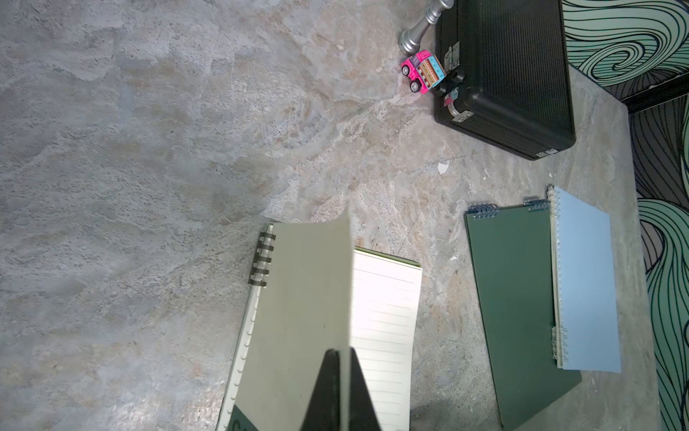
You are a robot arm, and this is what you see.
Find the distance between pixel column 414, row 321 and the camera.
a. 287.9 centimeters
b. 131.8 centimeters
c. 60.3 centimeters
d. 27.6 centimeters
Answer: d
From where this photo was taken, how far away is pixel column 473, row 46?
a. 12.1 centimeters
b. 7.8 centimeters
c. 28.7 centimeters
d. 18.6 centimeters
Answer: c
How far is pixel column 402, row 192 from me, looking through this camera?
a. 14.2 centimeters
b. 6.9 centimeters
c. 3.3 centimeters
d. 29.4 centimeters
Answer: d
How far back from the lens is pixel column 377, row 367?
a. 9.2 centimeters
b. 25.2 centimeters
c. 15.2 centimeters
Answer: b
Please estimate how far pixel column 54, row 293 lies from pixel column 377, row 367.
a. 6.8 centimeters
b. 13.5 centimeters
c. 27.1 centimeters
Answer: c
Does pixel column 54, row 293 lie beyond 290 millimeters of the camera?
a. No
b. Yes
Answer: a
